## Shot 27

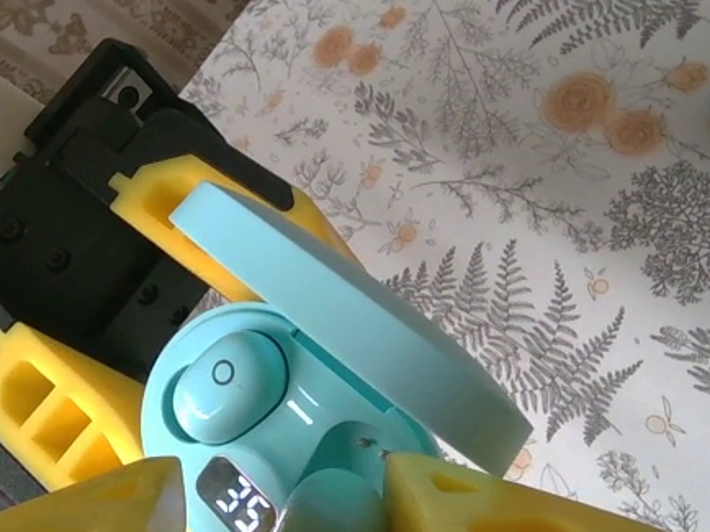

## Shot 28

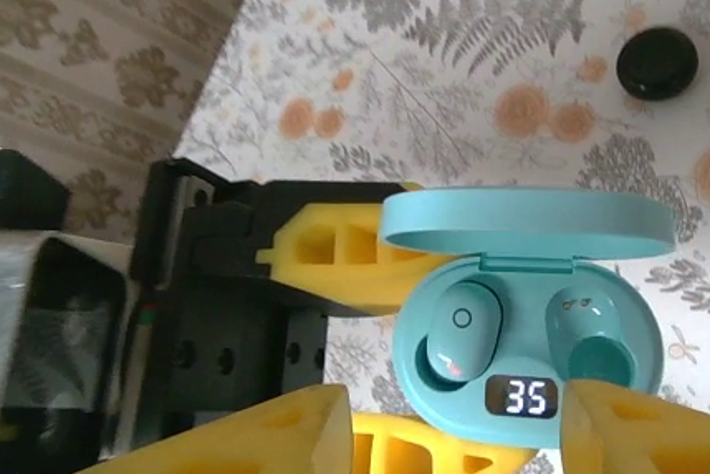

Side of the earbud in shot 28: right.
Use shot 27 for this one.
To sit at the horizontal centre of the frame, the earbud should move right.
